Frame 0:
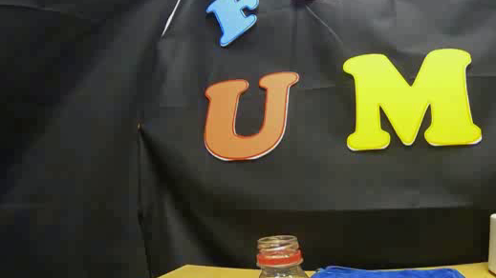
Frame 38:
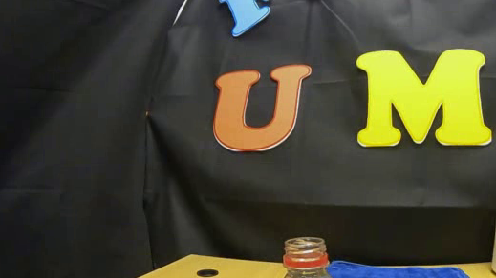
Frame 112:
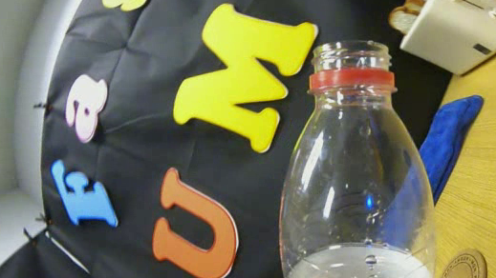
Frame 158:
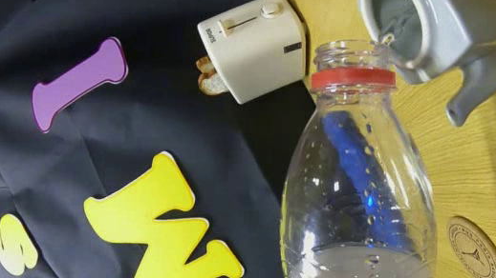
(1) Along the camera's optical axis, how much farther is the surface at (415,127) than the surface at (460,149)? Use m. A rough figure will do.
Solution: 0.07
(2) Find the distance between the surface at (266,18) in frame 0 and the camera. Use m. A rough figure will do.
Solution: 0.98
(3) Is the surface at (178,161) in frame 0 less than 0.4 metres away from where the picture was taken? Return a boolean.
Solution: False
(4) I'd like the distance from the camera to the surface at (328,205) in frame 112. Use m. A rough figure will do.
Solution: 0.09
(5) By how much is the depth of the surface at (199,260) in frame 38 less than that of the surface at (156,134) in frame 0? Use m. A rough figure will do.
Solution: 0.22
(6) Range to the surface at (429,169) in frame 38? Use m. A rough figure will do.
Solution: 0.58
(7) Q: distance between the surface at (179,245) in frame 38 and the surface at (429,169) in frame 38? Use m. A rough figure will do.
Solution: 0.75
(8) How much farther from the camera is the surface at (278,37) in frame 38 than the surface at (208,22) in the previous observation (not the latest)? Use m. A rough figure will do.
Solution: 0.19
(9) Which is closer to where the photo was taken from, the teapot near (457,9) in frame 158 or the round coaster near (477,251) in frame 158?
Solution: teapot
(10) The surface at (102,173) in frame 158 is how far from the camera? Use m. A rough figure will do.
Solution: 0.67
